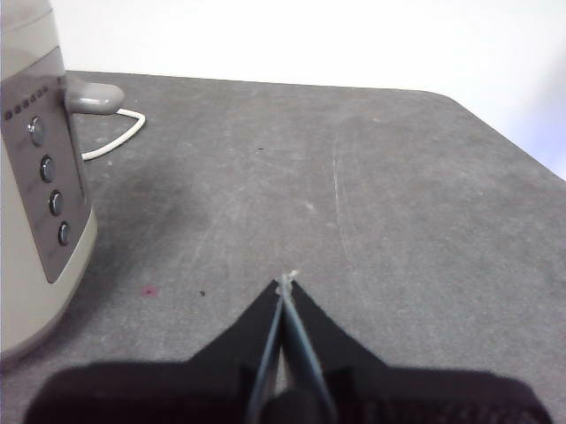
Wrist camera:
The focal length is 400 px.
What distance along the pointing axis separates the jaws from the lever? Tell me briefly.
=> Close to 0.117 meters.
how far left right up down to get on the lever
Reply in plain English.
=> 0.110 meters to the left and 0.050 meters up in the tool frame.
